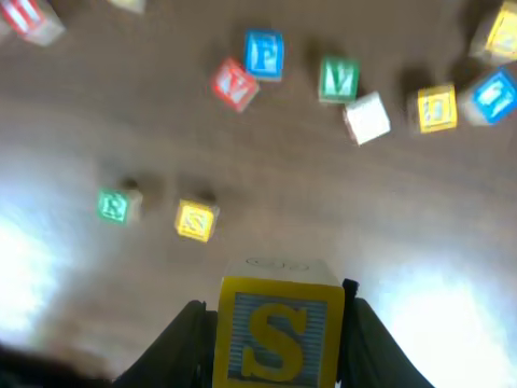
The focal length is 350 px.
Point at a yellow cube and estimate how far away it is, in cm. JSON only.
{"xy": [195, 224], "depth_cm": 34.4}
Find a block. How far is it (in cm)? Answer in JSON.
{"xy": [281, 306], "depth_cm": 7.6}
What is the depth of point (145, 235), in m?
0.384
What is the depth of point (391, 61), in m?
0.330
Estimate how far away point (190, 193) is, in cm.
37.1
